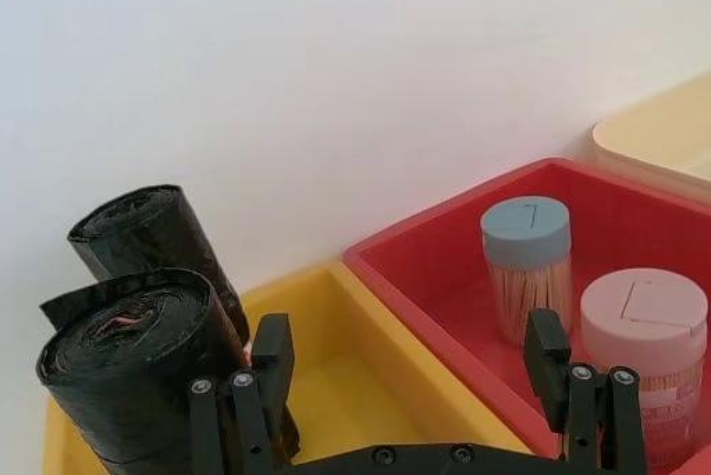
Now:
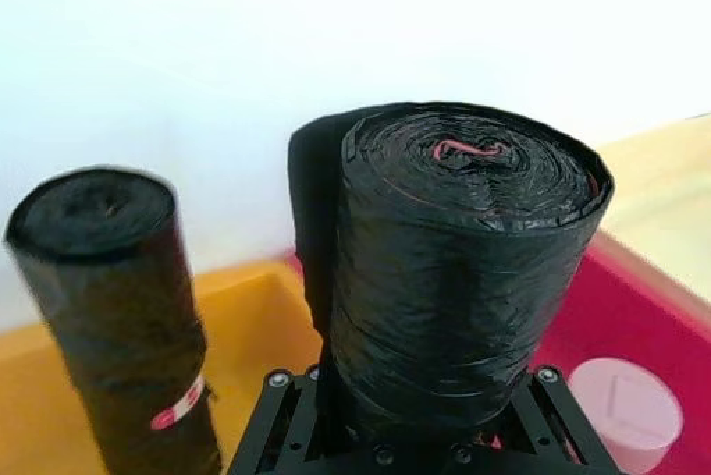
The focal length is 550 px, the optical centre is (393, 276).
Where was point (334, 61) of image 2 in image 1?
[323, 81]
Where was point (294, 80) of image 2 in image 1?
[293, 103]
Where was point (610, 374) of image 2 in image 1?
[631, 281]
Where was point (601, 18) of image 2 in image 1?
out of view
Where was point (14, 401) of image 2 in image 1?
hidden
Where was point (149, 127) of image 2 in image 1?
[188, 164]
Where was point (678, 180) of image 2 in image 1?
out of view
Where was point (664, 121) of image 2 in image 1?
out of view
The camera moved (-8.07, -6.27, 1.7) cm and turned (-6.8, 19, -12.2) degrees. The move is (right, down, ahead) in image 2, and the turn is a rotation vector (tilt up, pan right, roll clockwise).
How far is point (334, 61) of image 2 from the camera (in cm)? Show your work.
Match in image 1: (323, 81)
Lens distortion: small
With the camera's turn undone = (323, 81) rotated by (6.8, -19, 12.2) degrees = (173, -52)
Disparity in x = 173 − 334 = -161 px
Pixels from centre = 173 − 393 = -220 px
Depth = (focal length × move right − pixels from centre × move ahead) / disparity = (550 × (-8.07) − (-220) × 1.7) / (-161) = (-4438.5 − (-374)) / (-161) = -4064.5 / (-161) = 25.2 cm
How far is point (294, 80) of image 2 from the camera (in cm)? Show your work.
Match in image 1: (293, 103)
Lens distortion: small
With the camera's turn undone = (293, 103) rotated by (6.8, -19, 12.2) degrees = (131, -40)
Disparity in x = 131 − 294 = -163 px
Pixels from centre = 131 − 393 = -262 px
Depth = (focal length × move right − pixels from centre × move ahead) / disparity = (550 × (-8.07) − (-262) × 1.7) / (-163) = (-4438.5 − (-445.4)) / (-163) = -3993.1 / (-163) = 24.5 cm
